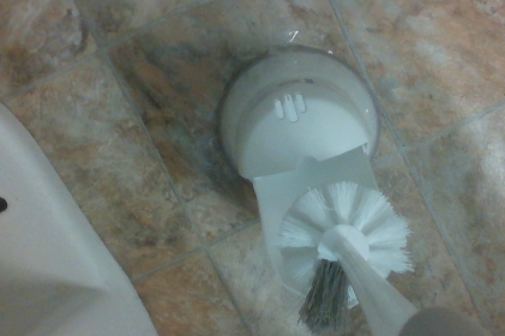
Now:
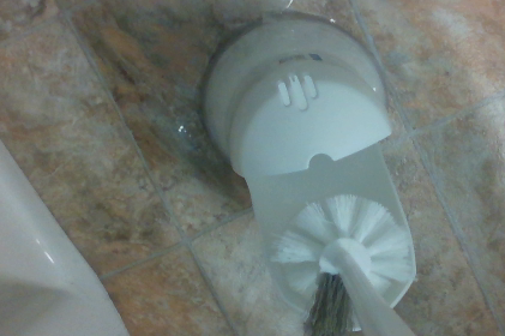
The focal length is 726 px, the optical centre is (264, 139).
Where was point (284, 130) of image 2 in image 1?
[281, 138]
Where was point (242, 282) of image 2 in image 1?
[255, 283]
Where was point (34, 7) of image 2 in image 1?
[77, 45]
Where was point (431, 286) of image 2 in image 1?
[422, 287]
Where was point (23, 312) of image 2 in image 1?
[65, 306]
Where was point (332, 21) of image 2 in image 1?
[330, 52]
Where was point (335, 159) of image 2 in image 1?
[320, 160]
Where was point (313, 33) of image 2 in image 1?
[312, 62]
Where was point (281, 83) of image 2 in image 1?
[277, 101]
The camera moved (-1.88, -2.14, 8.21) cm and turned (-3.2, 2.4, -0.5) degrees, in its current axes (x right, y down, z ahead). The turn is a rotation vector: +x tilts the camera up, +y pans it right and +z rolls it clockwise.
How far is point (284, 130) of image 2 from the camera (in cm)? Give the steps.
Match in image 1: (281, 138)
Lens distortion: small
Corrected for the turn = (281, 138) rotated by (3.2, -2.4, 0.5) degrees = (251, 97)
Disparity in x = 251 - 284 = -33 px
Pixels from centre = 251 - 264 = -13 px
Depth = (focal length × move right - pixels from centre × move ahead) / disparity = (726 × (-1.88) - (-13) × 8.21) / (-33) = (-1364.88 - (-106.73)) / (-33) = -1258.15 / (-33) = 38.1 cm
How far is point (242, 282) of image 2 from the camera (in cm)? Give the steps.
Match in image 1: (255, 283)
Lens distortion: small
Corrected for the turn = (255, 283) rotated by (3.2, -2.4, 0.5) degrees = (224, 241)
Disparity in y = 241 - 282 = -41 px
Pixels from centre = 241 - 139 = 102 px
Depth = (focal length × move down - pixels from centre × move ahead) / disparity = (726 × (-2.14) - 102 × 8.21) / (-41) = (-1553.64 - 837.42) / (-41) = -2391.06 / (-41) = 58.3 cm
